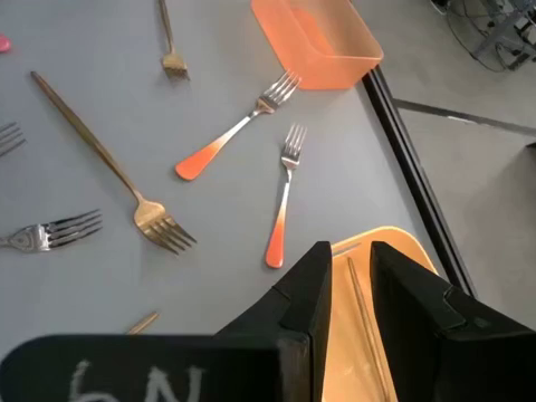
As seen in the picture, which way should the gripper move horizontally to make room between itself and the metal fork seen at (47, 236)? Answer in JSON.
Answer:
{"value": "right"}
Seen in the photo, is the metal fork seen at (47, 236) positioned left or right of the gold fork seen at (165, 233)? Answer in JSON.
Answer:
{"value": "left"}
